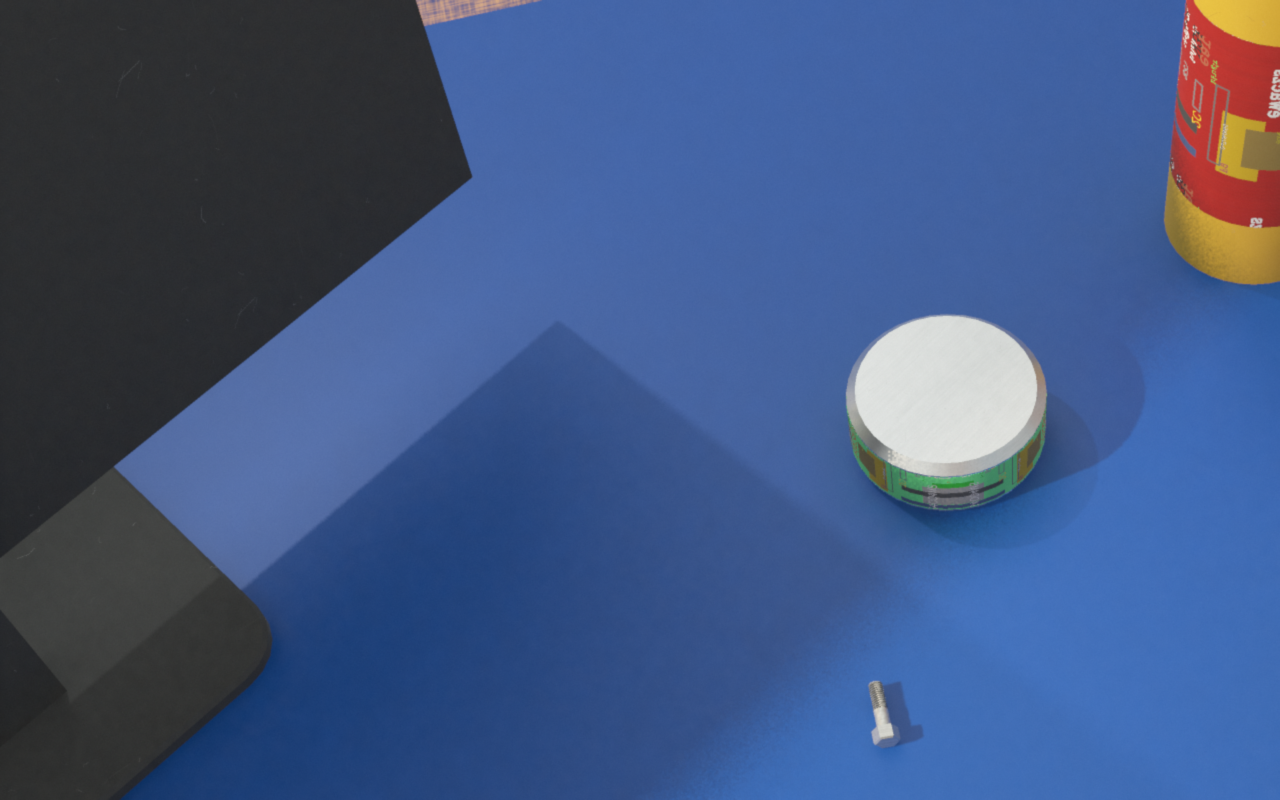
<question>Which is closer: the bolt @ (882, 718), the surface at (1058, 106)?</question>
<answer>bolt @ (882, 718)</answer>
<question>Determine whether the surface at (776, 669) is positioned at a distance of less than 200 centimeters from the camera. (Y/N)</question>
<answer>Y</answer>
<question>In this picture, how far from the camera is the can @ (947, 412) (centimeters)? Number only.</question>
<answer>84.8</answer>
